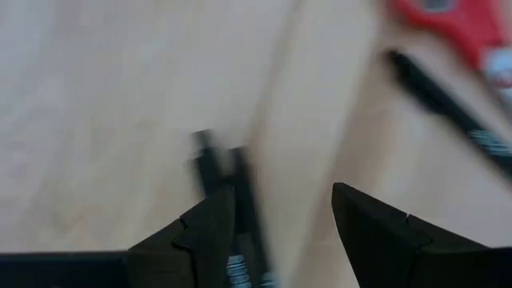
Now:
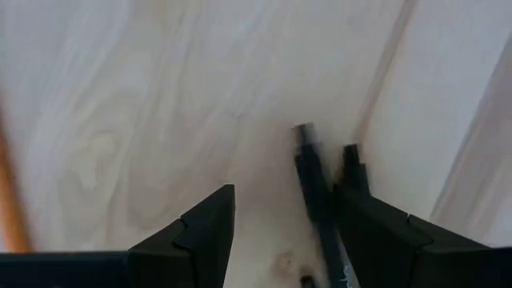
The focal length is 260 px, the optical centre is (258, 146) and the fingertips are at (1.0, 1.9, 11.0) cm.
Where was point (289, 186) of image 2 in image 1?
[191, 184]
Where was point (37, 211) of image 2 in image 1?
out of view
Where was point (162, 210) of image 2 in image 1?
[82, 207]
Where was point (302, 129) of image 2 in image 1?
[203, 135]
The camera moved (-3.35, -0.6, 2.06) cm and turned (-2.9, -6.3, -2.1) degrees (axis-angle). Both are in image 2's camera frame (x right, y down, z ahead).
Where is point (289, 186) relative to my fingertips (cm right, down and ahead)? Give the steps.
Match in image 1: (191, 184)
Lens distortion: small
With the camera's turn undone = (191, 184) rotated by (2.9, 6.3, 2.1) degrees = (220, 168)
Disparity in x = 220 - 289 = -69 px
Pixels from centre = 220 - 258 = -38 px
Depth = (focal length · move right - pixels from centre · move ahead) / disparity = (260 · (-3.35) - (-38) · 2.06) / (-69) = (-871 - (-78.28)) / (-69) = -792.72 / (-69) = 11.5 cm
Right of the camera = (x - centre x) · depth / focal length = (289 - 258) · 11.5 / 260 = 1.4 cm
Down from the camera = (y - centre y) · depth / focal length = (186 - 146) · 11.5 / 260 = 1.8 cm
From the fingertips = (right, down, depth) - fingertips = (1.4, 1.8, 11.5) - (1.0, 1.9, 11.0) = (0.4, -0.1, 0.5) cm
Between the fingers? maybe
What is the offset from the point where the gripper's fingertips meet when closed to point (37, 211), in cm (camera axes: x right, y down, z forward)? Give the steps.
Match in image 1: out of view, so can't triangulate
Depth by eye ≈ 12.1 cm
Right of the camera = (x - centre x) · depth / focal length = (37 - 258) · 12.1 / 260 = -10.3 cm
Down from the camera = (y - centre y) · depth / focal length = (211 - 146) · 12.1 / 260 = 3.0 cm
From the fingertips = (right, down, depth) - fingertips = (-10.3, 3.0, 12.1) - (1.0, 1.9, 11.0) = (-11.3, 1.1, 1.1) cm
Between the fingers? no
